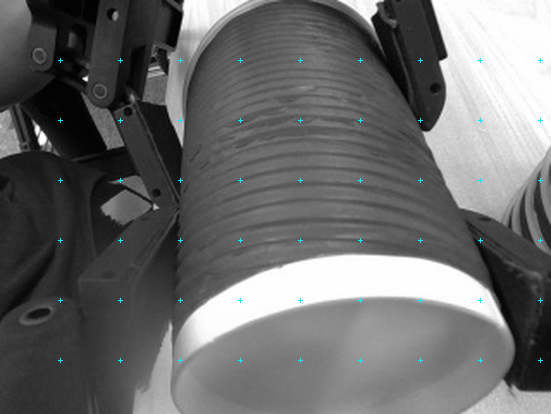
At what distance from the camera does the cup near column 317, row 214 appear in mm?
58
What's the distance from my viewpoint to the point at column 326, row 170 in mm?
63
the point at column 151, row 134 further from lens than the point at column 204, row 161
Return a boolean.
true
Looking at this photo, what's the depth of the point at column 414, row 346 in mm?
60
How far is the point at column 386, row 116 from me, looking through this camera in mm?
80
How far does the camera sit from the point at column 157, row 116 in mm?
121
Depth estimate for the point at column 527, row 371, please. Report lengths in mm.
66
